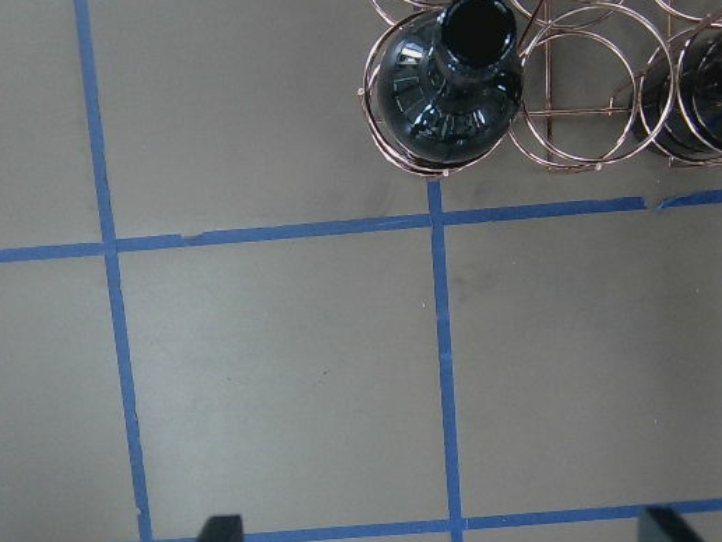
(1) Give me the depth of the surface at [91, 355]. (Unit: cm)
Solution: 50.1cm
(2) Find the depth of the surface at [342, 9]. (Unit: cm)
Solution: 46.4cm
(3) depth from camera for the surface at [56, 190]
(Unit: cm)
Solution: 48.9cm
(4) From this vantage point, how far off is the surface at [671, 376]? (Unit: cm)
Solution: 47.8cm
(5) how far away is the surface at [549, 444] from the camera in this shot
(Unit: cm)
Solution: 48.8cm
